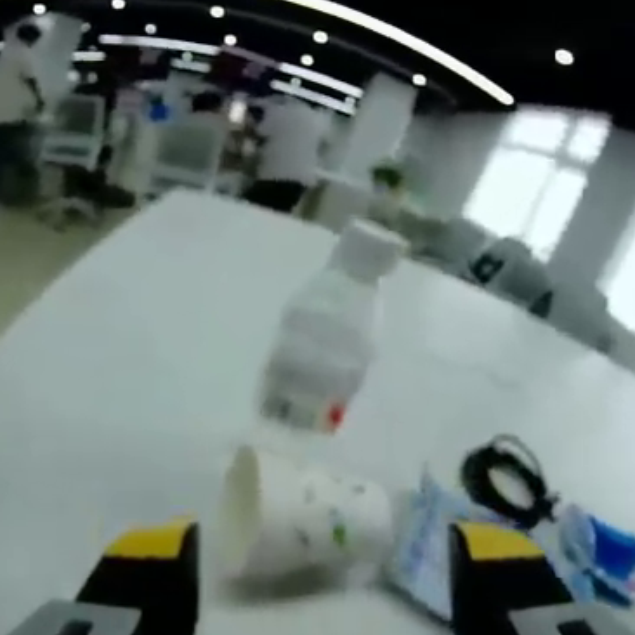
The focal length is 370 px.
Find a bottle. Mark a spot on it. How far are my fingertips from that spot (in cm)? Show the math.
Where the fingertips would meet: pixel (313, 517), depth ≈ 12.4 cm
Bottle: pixel (325, 335), depth ≈ 18.0 cm
Ahead = object depth − fingertip depth = 18.0 − 12.4 = 5.6 cm
Right of the fingertips ≈ 0.5 cm
Down from the fingertips ≈ -7.0 cm
Total distance = √(ahead² + right² + down²) = √(5.6² + 0.5² + (-7.0)²) = 9.0 cm
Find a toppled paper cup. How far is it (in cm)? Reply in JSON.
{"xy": [292, 521], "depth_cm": 16.3}
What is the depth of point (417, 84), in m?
4.208
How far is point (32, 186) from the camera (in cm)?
212.7
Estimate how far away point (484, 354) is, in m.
0.629
